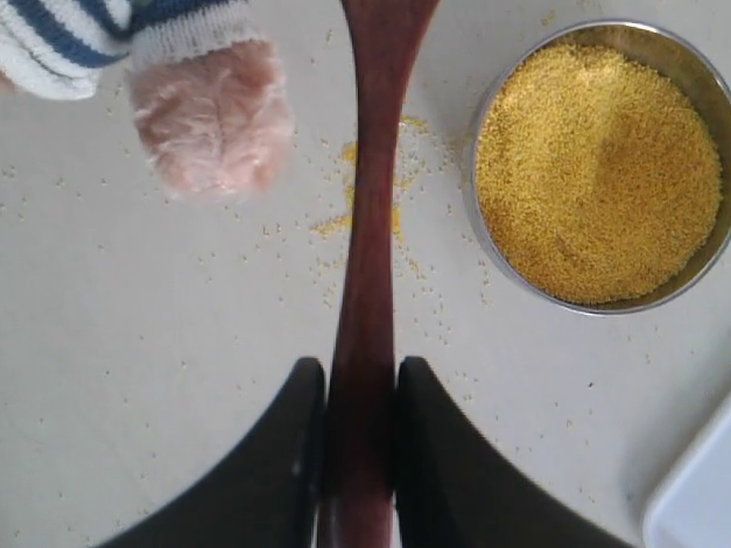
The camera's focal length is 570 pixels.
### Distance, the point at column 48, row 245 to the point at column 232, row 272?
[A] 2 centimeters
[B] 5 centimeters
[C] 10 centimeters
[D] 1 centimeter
[C] 10 centimeters

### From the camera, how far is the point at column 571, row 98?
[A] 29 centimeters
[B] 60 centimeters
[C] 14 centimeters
[A] 29 centimeters

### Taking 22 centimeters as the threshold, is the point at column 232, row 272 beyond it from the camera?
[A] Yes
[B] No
[A] Yes

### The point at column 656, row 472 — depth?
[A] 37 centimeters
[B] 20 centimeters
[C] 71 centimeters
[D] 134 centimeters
[A] 37 centimeters

